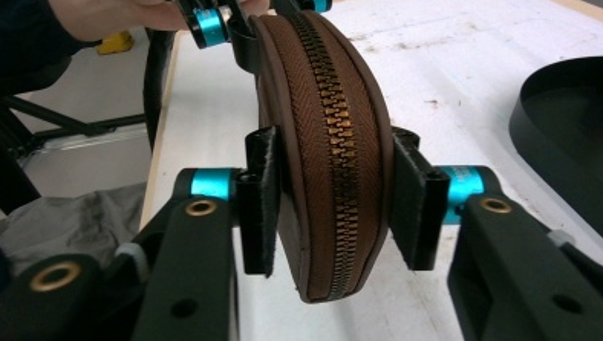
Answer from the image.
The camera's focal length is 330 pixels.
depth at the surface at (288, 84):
97 mm
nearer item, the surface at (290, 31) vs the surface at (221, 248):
the surface at (221, 248)
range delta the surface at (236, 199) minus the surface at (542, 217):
-126 mm
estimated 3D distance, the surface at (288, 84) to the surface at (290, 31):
24 mm
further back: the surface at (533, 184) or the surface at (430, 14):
the surface at (430, 14)
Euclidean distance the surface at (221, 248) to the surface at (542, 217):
225 mm
